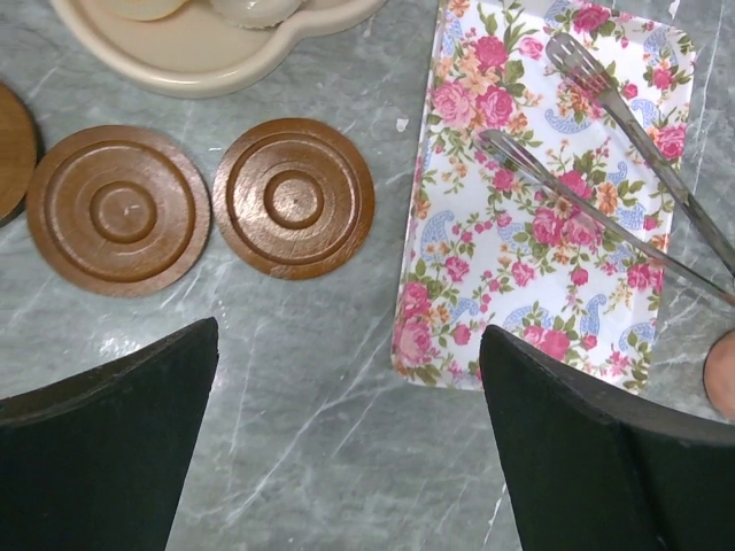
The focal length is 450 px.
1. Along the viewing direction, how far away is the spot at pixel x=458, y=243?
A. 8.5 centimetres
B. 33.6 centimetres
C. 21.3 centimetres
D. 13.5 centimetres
B. 33.6 centimetres
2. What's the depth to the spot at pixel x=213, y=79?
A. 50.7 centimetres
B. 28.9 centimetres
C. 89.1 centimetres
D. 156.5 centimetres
B. 28.9 centimetres
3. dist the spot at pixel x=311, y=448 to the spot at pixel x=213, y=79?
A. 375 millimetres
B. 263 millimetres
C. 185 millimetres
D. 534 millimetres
B. 263 millimetres
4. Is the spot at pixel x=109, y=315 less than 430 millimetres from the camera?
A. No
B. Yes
B. Yes
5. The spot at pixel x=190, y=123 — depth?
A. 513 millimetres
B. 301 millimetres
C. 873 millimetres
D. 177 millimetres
B. 301 millimetres
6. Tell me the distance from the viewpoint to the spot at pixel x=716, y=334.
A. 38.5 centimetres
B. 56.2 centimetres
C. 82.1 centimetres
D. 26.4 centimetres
A. 38.5 centimetres
